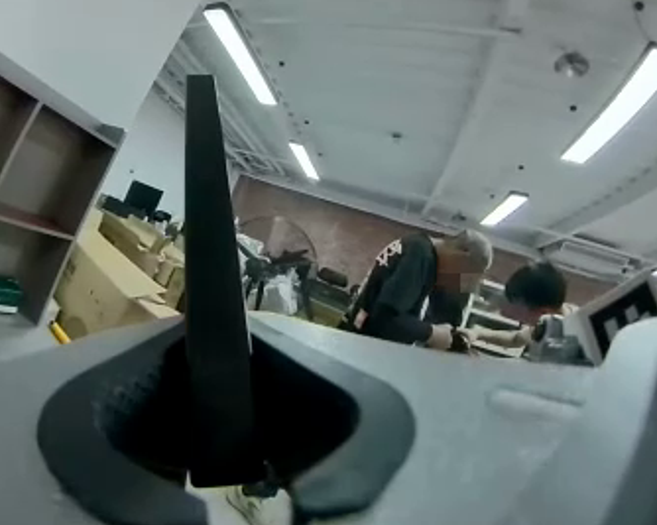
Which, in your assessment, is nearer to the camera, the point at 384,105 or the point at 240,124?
the point at 384,105

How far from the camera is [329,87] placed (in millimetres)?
2677

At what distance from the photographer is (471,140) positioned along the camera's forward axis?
279.6 cm

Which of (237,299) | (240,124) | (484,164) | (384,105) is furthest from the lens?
(240,124)

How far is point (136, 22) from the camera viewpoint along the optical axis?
0.561 m

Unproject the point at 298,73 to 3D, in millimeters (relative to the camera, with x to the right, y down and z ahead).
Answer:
(-195, -1825, 2559)

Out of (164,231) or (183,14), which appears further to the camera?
(164,231)

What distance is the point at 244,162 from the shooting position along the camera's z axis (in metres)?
4.697

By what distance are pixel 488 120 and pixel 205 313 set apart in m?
3.153

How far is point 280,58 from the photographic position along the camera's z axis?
233.7 centimetres

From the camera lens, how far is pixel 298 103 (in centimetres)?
312.1

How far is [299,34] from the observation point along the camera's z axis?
1985 mm

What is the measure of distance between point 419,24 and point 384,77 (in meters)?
0.709

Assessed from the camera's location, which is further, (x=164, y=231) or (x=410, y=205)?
(x=410, y=205)

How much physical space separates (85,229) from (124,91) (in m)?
1.105

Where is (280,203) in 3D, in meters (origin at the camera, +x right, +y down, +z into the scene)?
(-0.859, -1.074, 5.470)

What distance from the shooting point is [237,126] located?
12.731 ft

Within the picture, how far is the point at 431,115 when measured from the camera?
2.737m

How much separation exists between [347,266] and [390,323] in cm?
406.8

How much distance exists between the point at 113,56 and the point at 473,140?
3.248m

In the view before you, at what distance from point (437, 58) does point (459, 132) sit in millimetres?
1033

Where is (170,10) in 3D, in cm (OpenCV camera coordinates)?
(-47.4, -82.8, 64.9)

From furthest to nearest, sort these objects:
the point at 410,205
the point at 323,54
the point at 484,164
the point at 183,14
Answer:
the point at 410,205
the point at 484,164
the point at 323,54
the point at 183,14
